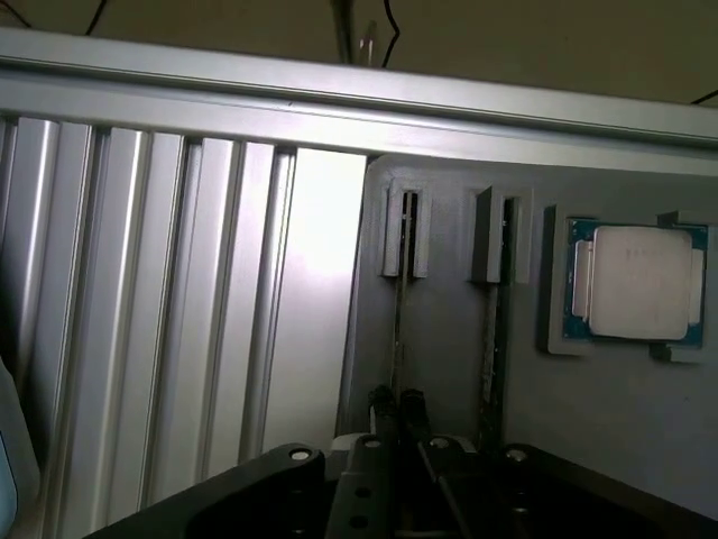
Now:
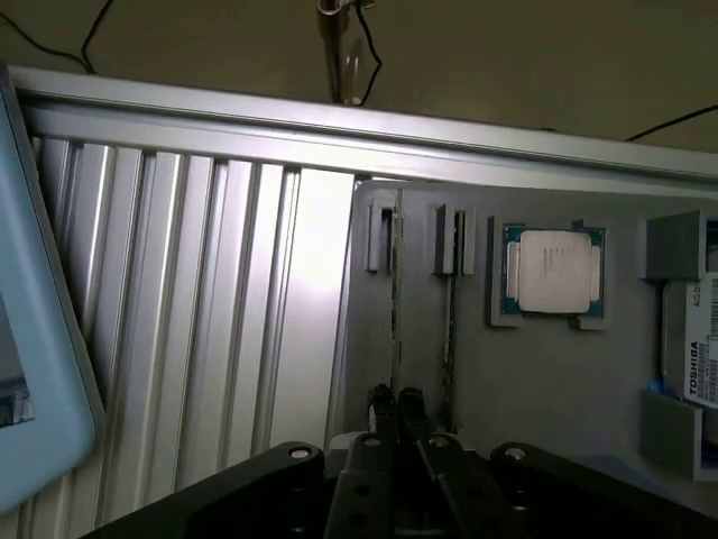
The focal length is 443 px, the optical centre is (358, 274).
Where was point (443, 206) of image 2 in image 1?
[487, 190]
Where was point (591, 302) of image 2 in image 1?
[690, 326]
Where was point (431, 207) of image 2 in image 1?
[469, 192]
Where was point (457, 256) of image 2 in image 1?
[507, 259]
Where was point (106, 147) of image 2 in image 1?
[47, 122]
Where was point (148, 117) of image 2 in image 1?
[104, 82]
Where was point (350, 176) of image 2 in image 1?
[361, 158]
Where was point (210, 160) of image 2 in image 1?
[180, 137]
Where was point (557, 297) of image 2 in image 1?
[642, 316]
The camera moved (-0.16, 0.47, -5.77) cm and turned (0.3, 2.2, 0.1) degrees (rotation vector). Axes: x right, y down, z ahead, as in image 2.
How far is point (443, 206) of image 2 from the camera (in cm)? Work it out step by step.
Match in image 1: (487, 190)
Lens distortion: small
With the camera's turn undone = (487, 190) rotated by (-0.3, -2.2, -0.1) degrees = (468, 193)
Disparity in x = 468 - 443 = 25 px
Pixels from centre = 468 - 358 = 110 px
Depth = (focal length * move right - pixels from centre * move ahead) / disparity = (443 * (-0.16) - 110 * (-5.77)) / 25 = (-70.88 - (-634.7)) / 25 = 563.82 / 25 = 22.6 cm
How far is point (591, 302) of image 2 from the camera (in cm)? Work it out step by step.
Match in image 1: (690, 326)
Lens distortion: small
With the camera's turn undone = (690, 326) rotated by (-0.3, -2.2, -0.1) degrees = (664, 326)
Disparity in x = 664 - 591 = 73 px
Pixels from centre = 664 - 358 = 306 px
Depth = (focal length * move right - pixels from centre * move ahead) / disparity = (443 * (-0.16) - 306 * (-5.77)) / 73 = (-70.88 - (-1765.62)) / 73 = 1694.74 / 73 = 23.2 cm
